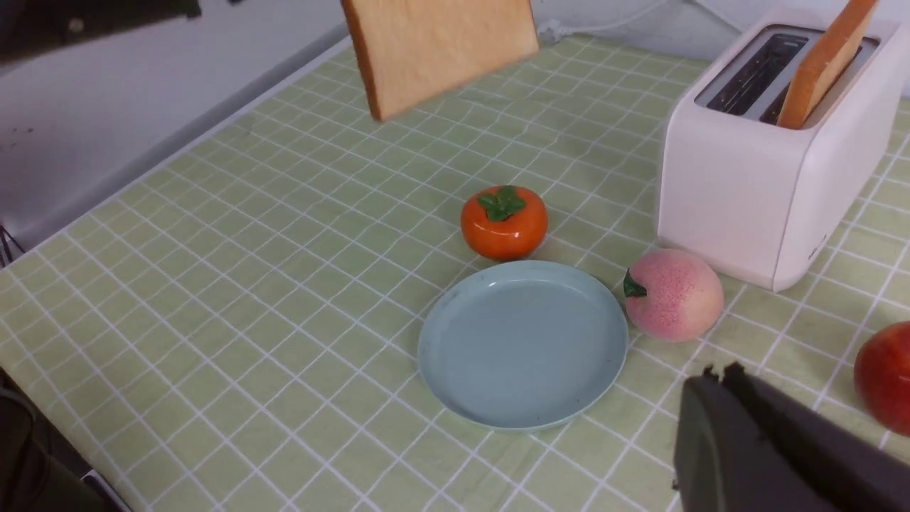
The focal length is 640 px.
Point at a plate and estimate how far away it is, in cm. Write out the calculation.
Location: (522, 345)
Edges: (418, 345), (627, 345)
Size in the image = 627 − 418 = 209 px
Real size ≈ 18.7 cm
Distance = focal length × real size ÷ size in the image = 640 × 18.7 ÷ 209 = 57.3 cm
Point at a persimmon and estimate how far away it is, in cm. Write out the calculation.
Location: (503, 212)
Edges: (462, 228), (548, 217)
Size in the image = √((548 − 462)² + (228 − 217)²) = 87 px
Real size ≈ 8.7 cm
Distance = focal length × real size ÷ size in the image = 640 × 8.7 ÷ 87 = 64.0 cm
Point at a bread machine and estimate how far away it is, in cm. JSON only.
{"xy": [759, 182], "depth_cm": 48.9}
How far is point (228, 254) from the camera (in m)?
0.782
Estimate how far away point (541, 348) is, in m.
0.578
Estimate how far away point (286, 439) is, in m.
0.569
